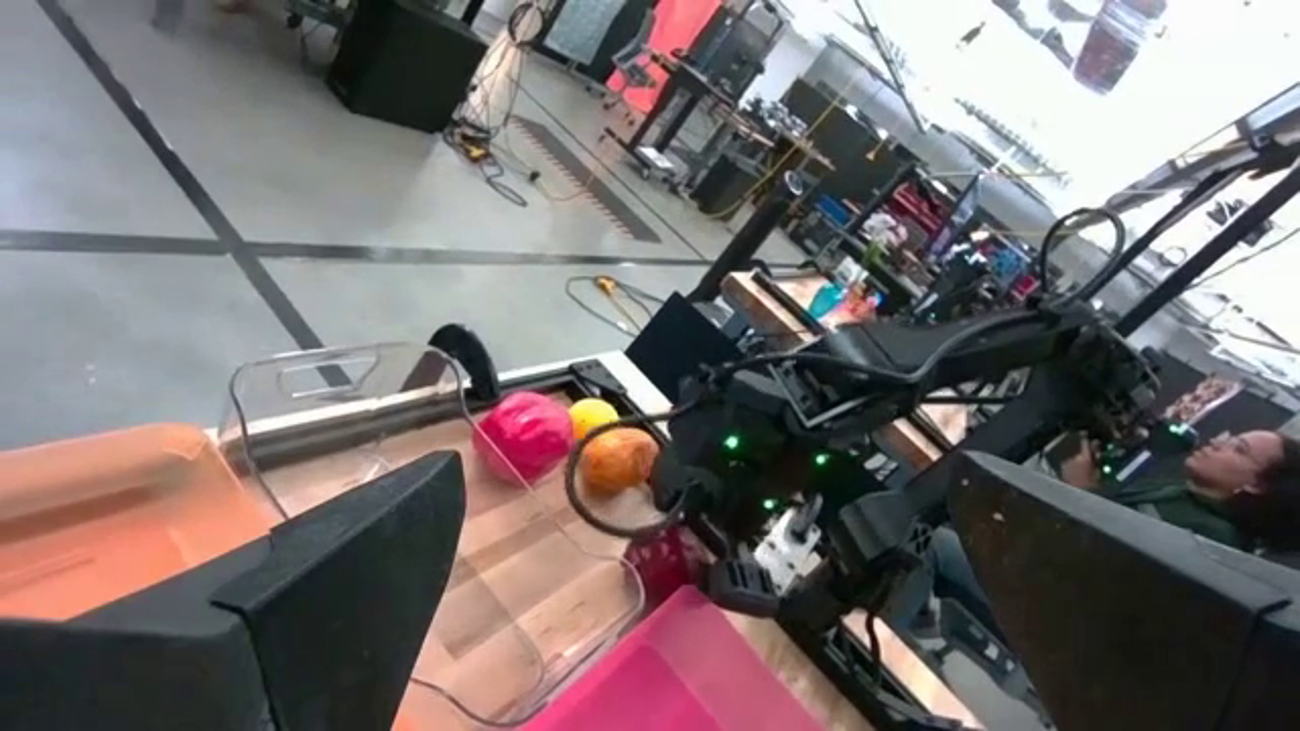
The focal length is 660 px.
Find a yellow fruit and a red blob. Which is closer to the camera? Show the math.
Yellow fruit: at (594, 413), depth ≈ 69.5 cm
Red blob: at (525, 425), depth ≈ 57.9 cm
Compare the depths: 57.9 < 69.5
Answer: red blob
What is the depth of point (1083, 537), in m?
0.078
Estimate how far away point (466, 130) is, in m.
3.768
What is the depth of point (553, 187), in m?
4.102
